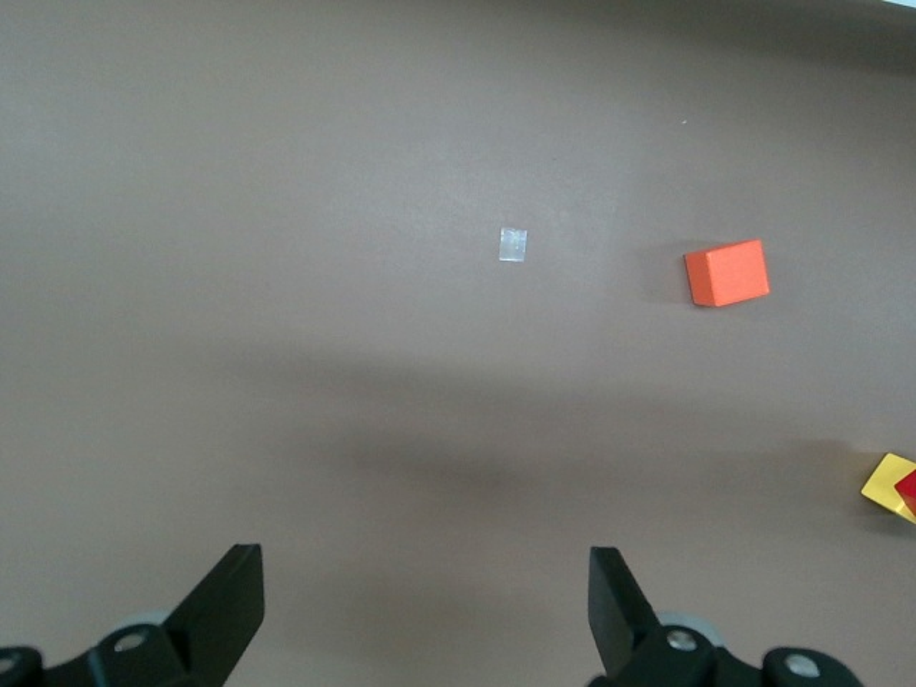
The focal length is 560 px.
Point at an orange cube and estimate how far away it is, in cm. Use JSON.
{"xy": [726, 275], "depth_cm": 48.5}
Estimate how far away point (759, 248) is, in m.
0.48
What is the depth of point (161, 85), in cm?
50.1
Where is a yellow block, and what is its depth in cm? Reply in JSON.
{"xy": [895, 468], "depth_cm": 53.8}
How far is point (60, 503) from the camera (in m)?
0.56
